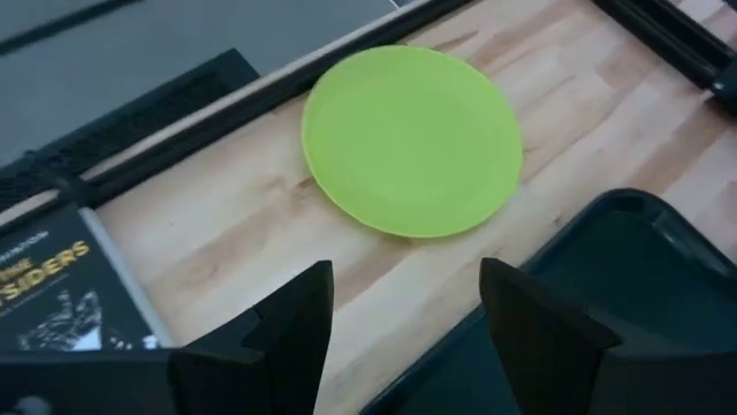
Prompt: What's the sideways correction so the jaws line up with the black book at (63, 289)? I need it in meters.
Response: 0.281 m left.

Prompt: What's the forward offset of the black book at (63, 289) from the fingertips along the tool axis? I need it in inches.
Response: 7.2 in.

